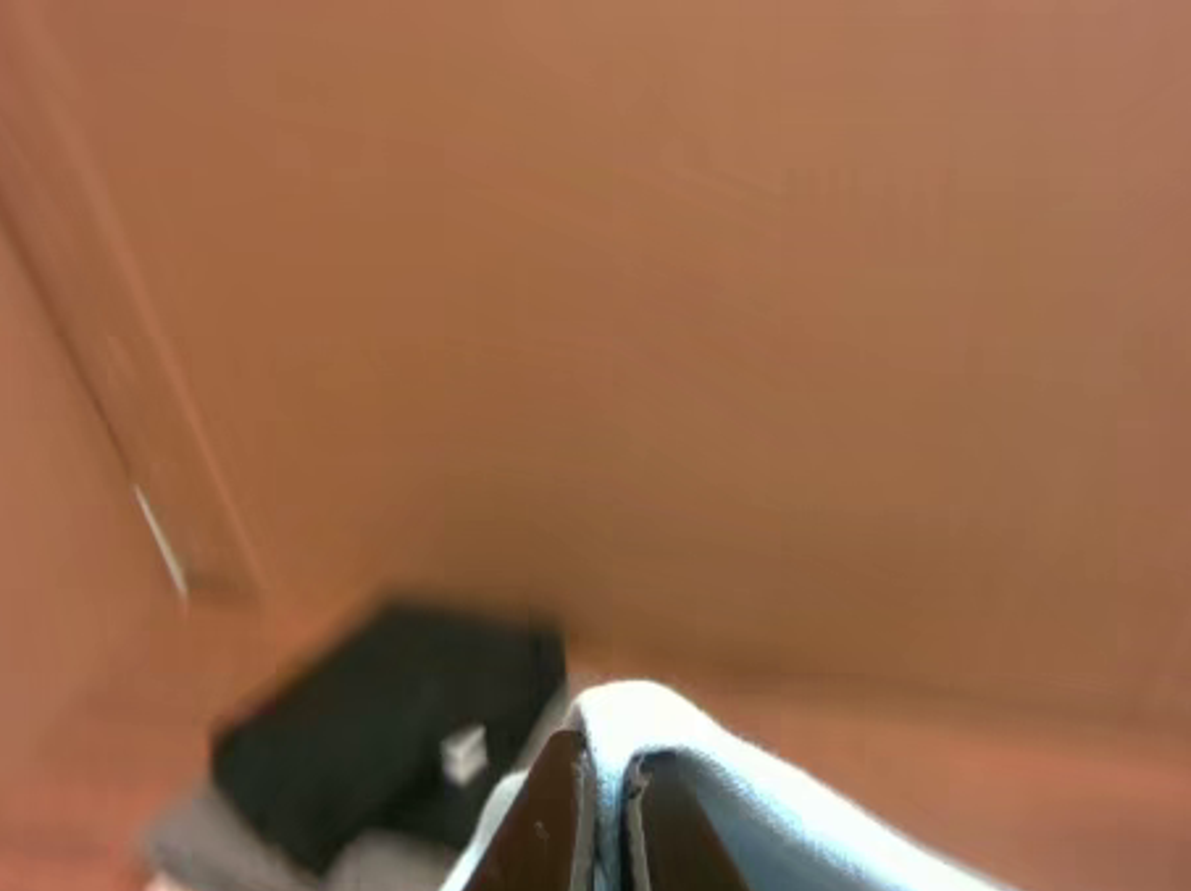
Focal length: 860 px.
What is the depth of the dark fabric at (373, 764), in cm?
59.5
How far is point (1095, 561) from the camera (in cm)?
63.8
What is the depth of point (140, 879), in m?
0.649
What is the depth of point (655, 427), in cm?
62.8
